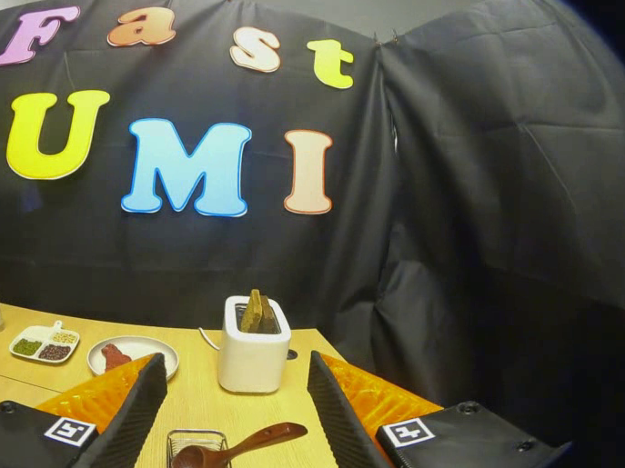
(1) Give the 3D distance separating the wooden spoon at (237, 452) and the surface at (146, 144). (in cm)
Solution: The vector from the wooden spoon at (237, 452) to the surface at (146, 144) has a length of 78.4 cm.
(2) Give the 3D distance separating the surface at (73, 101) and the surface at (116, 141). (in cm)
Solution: The vector from the surface at (73, 101) to the surface at (116, 141) has a length of 21.0 cm.
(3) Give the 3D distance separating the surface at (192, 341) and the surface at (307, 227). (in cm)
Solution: The vector from the surface at (192, 341) to the surface at (307, 227) has a length of 49.9 cm.
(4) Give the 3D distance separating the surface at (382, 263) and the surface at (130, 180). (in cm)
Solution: The vector from the surface at (382, 263) to the surface at (130, 180) has a length of 84.3 cm.
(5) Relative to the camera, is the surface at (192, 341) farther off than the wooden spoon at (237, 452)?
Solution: Yes.
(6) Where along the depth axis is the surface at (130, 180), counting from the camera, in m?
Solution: Looking through the camera, the surface at (130, 180) is about 0.648 m away.
